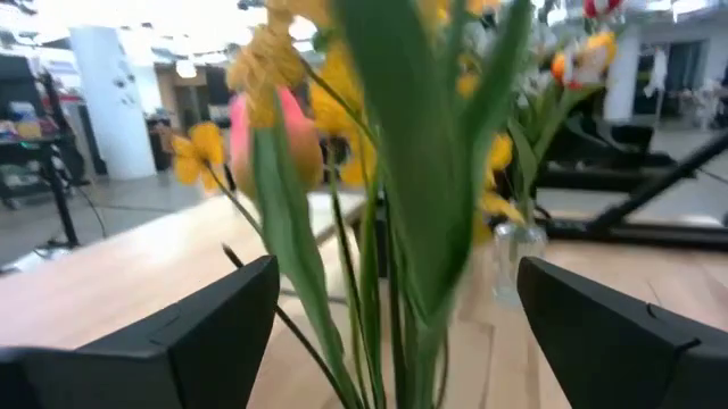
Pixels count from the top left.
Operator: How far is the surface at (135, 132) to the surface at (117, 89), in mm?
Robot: Approximately 400mm
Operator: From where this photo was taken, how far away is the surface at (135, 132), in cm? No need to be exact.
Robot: Approximately 346cm
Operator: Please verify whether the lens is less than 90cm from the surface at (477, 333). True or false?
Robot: True
